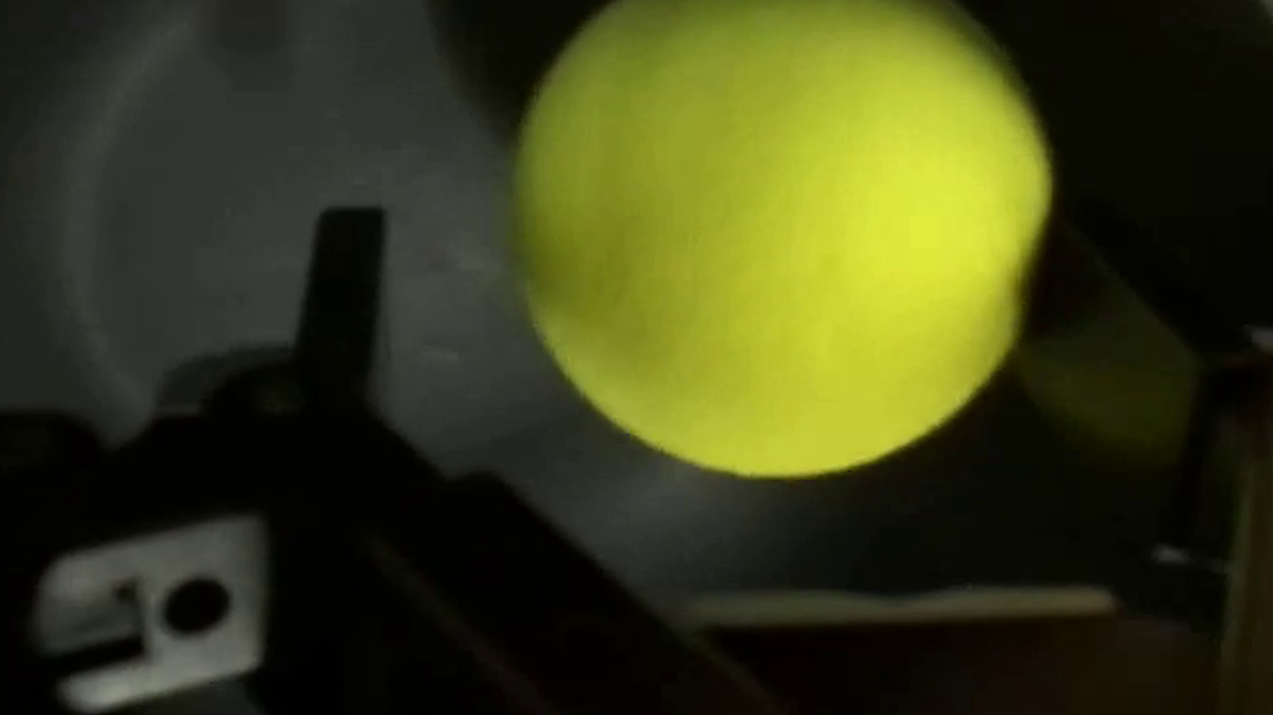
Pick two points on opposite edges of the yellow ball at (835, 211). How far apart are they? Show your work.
True span ≈ 5.8 cm
Edges: (514, 211), (1050, 211)
Apparent span = 1050 - 514 = 536 px
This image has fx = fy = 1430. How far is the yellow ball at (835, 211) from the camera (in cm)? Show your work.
Depth = focal length · true span / apparent span = 1430 · 5.8 / 536 = 15.5 cm
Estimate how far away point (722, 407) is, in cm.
15.1
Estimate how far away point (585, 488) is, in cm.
22.6
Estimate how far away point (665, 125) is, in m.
0.147
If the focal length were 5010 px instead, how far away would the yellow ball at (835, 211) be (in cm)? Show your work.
Depth = focal length · true span / apparent span = 5010 · 5.8 / 536 = 54.2 cm
